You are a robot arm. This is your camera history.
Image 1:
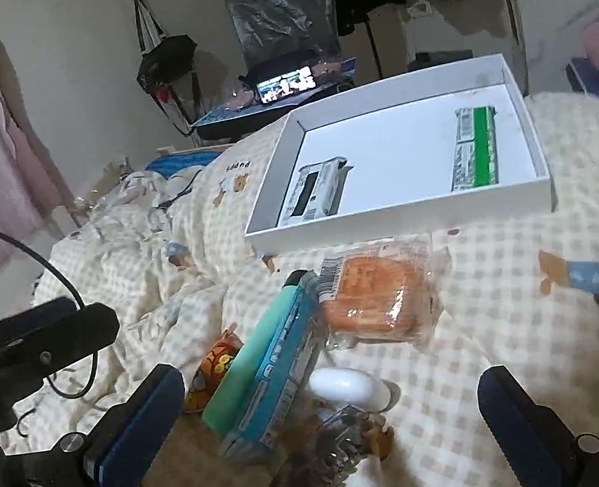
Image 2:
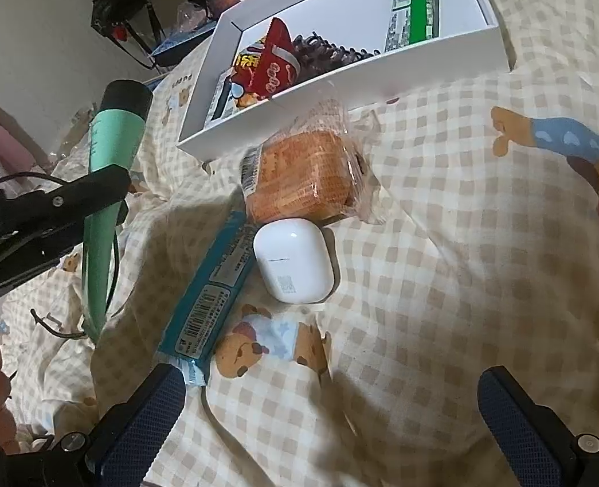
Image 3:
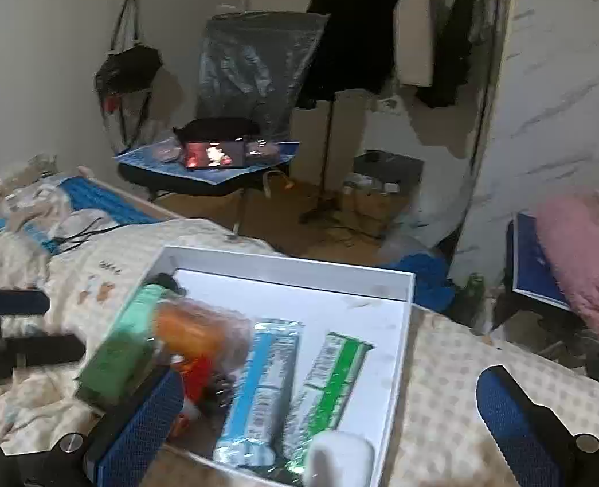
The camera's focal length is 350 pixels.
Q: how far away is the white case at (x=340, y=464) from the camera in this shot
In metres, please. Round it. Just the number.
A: 0.20
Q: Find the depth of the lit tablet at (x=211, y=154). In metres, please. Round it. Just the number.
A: 0.89
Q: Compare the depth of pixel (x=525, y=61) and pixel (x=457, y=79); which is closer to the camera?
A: pixel (x=525, y=61)
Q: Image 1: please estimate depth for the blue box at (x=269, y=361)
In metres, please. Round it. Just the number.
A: 0.21
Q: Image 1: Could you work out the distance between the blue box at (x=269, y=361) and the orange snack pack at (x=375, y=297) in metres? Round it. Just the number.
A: 0.08
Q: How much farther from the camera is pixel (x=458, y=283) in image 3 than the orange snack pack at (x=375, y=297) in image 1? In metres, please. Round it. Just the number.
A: 1.01
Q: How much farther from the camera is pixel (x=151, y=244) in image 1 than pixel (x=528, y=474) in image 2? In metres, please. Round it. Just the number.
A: 0.50
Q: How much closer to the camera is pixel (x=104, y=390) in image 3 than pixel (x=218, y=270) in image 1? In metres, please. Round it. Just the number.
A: 0.21
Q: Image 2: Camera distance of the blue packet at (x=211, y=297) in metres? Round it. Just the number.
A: 0.20
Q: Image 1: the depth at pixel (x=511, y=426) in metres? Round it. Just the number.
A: 0.07
